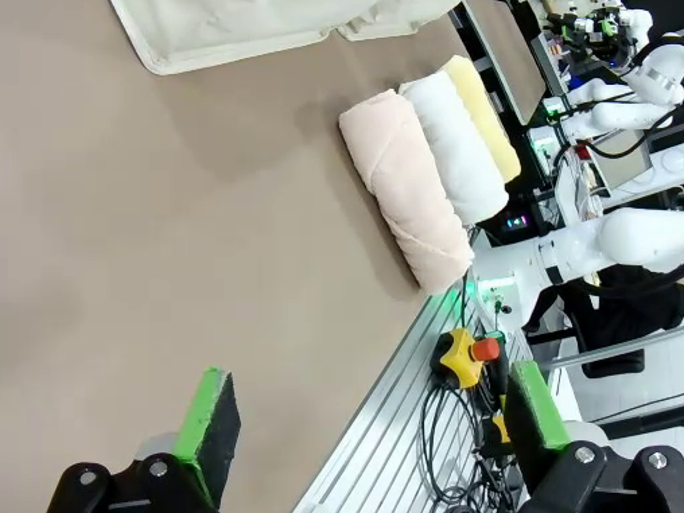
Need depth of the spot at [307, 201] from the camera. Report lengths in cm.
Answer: approximately 42.8 centimetres
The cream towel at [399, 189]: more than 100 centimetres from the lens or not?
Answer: no
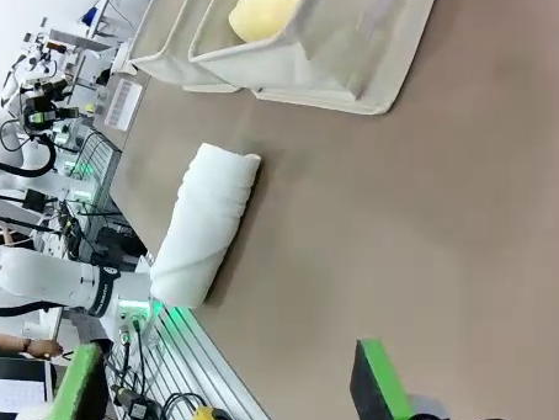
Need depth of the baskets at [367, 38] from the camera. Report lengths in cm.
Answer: approximately 38.3 centimetres
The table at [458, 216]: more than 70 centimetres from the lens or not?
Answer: no
